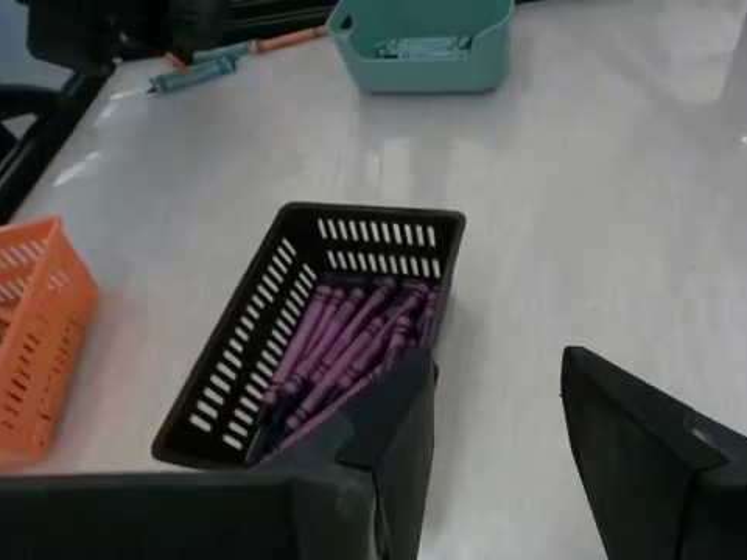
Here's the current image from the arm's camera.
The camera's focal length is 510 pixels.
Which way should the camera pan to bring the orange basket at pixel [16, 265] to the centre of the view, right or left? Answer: Left.
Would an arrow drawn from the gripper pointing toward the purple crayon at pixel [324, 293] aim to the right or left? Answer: Left.
